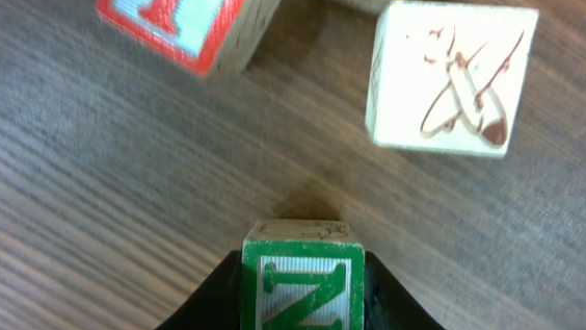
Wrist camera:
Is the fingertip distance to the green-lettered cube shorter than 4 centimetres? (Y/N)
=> Y.
